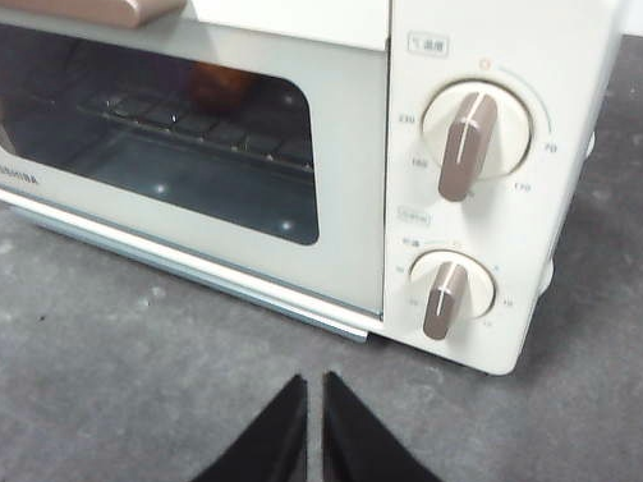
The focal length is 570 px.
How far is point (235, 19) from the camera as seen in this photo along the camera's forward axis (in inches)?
8.34

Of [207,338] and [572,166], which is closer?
[572,166]

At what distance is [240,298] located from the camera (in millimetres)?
344

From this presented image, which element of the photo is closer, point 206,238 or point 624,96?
point 206,238

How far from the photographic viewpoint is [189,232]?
0.32 m

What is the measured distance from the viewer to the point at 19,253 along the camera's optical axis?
0.39m

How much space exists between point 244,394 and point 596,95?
0.708 feet

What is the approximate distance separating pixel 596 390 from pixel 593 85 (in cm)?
18.5

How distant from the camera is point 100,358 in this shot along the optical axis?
0.32 meters

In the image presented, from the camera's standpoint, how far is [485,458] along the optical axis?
0.890 ft

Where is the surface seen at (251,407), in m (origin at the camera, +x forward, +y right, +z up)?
(0.296, -0.036, -0.086)

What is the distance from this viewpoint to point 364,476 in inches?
3.12

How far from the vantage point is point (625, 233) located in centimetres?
38.2

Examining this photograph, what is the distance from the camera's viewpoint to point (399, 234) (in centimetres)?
24.4

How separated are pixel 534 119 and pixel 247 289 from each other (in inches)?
7.63

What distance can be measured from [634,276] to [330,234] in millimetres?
204

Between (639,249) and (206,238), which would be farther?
(639,249)

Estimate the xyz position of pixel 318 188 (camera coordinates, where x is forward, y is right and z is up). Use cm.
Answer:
(25.4, -0.1, 2.3)

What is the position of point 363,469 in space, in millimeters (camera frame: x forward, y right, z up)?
(81, 6, -32)

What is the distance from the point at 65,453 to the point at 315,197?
6.93 inches

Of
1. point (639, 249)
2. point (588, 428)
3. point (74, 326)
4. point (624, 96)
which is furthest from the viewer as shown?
point (624, 96)

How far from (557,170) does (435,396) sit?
149mm

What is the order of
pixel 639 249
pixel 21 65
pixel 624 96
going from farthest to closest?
1. pixel 624 96
2. pixel 639 249
3. pixel 21 65
